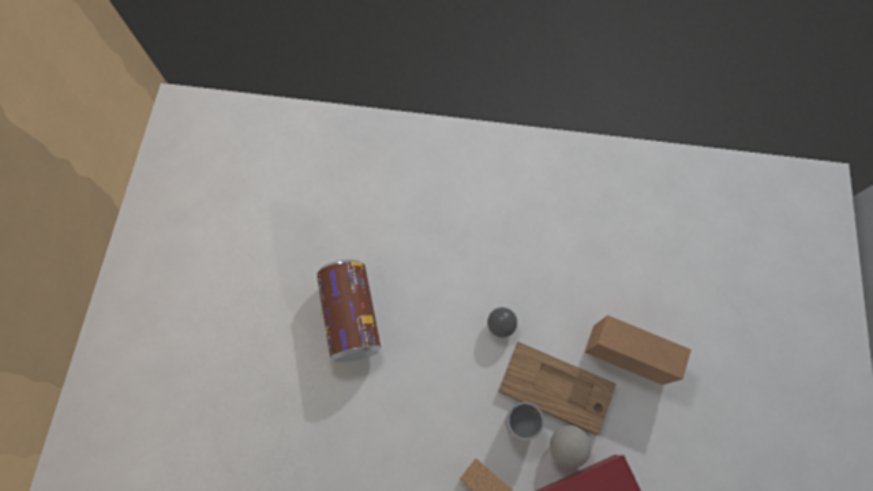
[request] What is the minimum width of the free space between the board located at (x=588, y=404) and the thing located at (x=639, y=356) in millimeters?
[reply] Approximately 25 millimetres
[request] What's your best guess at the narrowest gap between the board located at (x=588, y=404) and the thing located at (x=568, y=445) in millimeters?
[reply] Approximately 6 millimetres
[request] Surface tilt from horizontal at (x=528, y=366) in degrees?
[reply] Approximately 0°
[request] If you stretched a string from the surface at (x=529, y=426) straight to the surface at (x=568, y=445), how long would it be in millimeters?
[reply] Approximately 61 millimetres
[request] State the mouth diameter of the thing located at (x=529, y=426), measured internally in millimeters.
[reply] Approximately 40 millimetres
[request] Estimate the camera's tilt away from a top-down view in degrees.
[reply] Approximately 19°
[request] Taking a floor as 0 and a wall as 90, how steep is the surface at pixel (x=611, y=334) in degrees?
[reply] Approximately 0°
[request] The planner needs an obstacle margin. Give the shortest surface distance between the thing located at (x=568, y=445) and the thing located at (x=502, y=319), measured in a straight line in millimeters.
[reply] Approximately 129 millimetres
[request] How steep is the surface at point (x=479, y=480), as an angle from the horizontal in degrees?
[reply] Approximately 0°
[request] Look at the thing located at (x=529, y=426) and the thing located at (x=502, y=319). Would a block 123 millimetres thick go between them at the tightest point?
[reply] Nope
